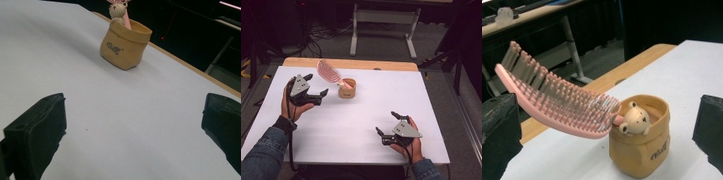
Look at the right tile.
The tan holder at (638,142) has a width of three inches.
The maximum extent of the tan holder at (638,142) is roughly four inches.
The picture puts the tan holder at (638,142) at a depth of nine inches.
